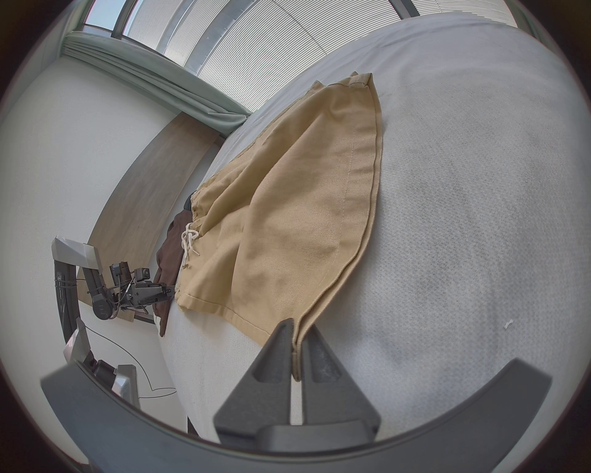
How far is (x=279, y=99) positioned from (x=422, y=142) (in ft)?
2.317

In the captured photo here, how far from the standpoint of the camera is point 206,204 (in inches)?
12.13

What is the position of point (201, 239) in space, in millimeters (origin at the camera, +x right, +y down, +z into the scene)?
(-188, 7, 298)

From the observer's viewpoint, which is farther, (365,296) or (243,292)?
(243,292)

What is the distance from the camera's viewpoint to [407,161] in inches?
3.23

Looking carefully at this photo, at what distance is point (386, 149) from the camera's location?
0.097 metres

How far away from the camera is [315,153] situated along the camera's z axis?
0.405ft

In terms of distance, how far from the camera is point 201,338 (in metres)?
0.173

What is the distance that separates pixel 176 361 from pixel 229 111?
1437 mm

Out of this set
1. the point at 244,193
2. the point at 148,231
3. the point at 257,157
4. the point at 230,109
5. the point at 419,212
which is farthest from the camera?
the point at 230,109

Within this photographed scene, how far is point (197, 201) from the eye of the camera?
33.0cm

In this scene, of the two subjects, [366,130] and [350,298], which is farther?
[366,130]

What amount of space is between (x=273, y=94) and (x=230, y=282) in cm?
133.1

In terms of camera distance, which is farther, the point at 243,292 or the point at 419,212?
the point at 243,292

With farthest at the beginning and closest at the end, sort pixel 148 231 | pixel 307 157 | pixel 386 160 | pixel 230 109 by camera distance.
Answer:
pixel 230 109
pixel 148 231
pixel 307 157
pixel 386 160

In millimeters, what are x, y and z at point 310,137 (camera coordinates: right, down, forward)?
(14, -85, 123)

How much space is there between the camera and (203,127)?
1.048 m

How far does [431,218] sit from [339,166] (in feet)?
0.251

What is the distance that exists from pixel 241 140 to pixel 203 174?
65.2cm

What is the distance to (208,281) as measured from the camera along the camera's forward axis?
0.489ft

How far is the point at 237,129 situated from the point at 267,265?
4.180 feet

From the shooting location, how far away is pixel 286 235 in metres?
0.118

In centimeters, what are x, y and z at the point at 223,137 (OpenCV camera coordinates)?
(-60.6, -85.2, 116.9)
